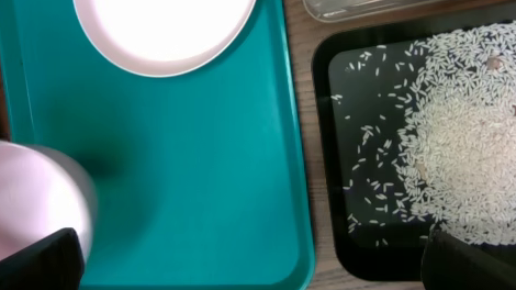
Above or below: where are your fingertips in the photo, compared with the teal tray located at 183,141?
The fingertips appear below the teal tray located at 183,141 in the photo.
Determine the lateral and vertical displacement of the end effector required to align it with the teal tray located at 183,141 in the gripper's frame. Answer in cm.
Move the gripper 6.5 centimetres left and 9.0 centimetres down.
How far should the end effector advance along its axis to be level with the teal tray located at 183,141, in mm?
228 millimetres.
